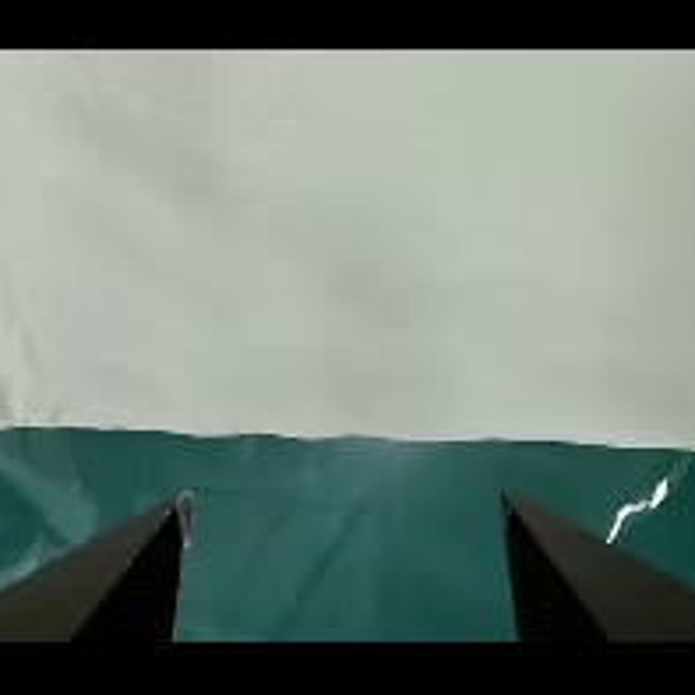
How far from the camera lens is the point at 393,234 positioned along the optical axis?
0.27 metres

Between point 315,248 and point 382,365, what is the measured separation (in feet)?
0.15

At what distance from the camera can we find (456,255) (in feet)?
0.86

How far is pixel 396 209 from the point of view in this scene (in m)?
0.26

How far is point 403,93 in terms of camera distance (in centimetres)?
25.3

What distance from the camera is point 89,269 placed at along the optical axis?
30.9 cm

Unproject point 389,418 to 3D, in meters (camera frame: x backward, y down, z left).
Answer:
(-0.289, 0.025, -0.015)

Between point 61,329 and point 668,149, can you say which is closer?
point 668,149

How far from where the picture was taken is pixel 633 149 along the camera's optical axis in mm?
236

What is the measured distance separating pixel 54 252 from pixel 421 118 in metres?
0.15

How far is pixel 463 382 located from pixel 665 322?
6.4cm

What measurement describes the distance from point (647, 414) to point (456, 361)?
0.06 metres

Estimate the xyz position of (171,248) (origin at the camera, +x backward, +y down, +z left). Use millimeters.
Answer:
(-294, -36, 64)

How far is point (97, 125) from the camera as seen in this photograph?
288 mm

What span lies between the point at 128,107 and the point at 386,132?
0.09 m

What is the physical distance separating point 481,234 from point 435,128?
0.115 ft

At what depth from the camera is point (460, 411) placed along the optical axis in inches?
10.97

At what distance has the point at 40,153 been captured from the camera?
11.69 inches

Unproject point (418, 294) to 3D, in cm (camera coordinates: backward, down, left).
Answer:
(-26.9, -1.7, -2.3)
